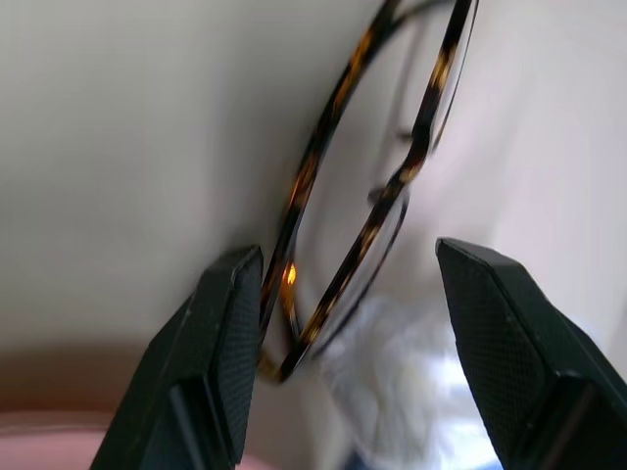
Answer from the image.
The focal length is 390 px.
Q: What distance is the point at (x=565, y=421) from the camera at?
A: 60 mm
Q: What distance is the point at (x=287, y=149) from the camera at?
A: 103 mm
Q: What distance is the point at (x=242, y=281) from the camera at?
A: 80 mm
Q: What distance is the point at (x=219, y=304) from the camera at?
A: 70 mm
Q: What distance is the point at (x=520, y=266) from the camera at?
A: 76 mm
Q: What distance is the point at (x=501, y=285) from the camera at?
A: 71 mm
